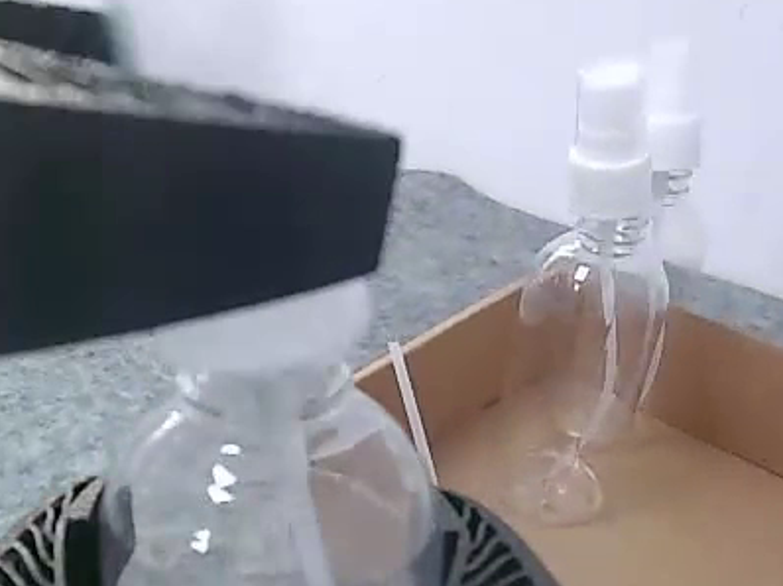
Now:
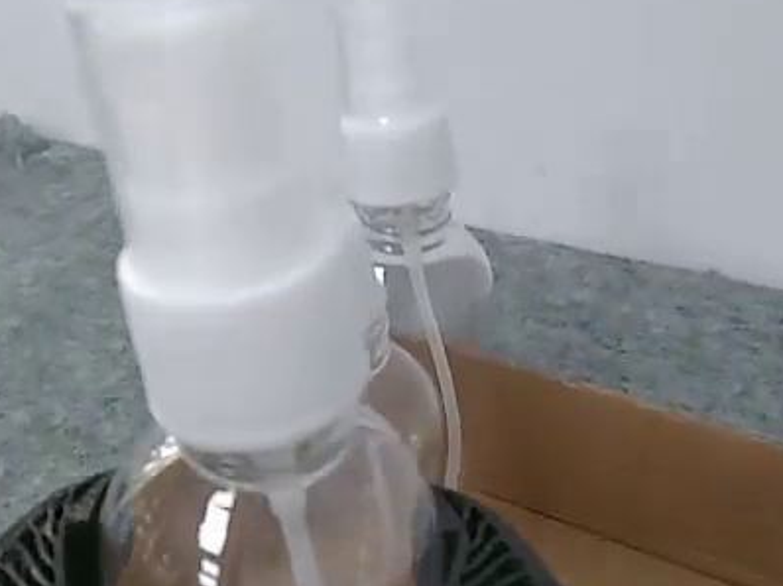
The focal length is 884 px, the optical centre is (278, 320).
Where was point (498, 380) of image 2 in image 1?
[696, 330]
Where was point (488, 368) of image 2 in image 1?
[690, 320]
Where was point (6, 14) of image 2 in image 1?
[329, 47]
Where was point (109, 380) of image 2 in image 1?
[383, 306]
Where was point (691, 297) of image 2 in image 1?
out of view
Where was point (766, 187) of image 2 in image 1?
out of view
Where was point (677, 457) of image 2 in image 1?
out of view
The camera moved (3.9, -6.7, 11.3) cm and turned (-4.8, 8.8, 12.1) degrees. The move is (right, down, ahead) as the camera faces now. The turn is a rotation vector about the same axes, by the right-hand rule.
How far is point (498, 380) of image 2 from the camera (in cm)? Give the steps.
Same point in image 1: (696, 330)
Lens distortion: small
Without the rotation = (696, 330) rotated by (4.8, -8.8, -12.1) degrees = (529, 188)
Parallax in y = 188 - 380 = -192 px
Pixels from centre = 188 - 320 = -132 px
Depth = (focal length * move down - pixels from centre * move ahead) / parallax = (884 * (-6.7) - (-132) * 11.3) / (-192) = (-5922.8 - (-1491.6)) / (-192) = -4431.2 / (-192) = 23.1 cm
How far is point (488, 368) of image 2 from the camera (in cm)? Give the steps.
Same point in image 1: (690, 320)
Lens distortion: small
Without the rotation = (690, 320) rotated by (4.8, -8.8, -12.1) degrees = (522, 180)
Parallax in y = 180 - 368 = -188 px
Pixels from centre = 180 - 320 = -140 px
Depth = (focal length * move down - pixels from centre * move ahead) / parallax = (884 * (-6.7) - (-140) * 11.3) / (-188) = (-5922.8 - (-1582)) / (-188) = -4340.8 / (-188) = 23.1 cm
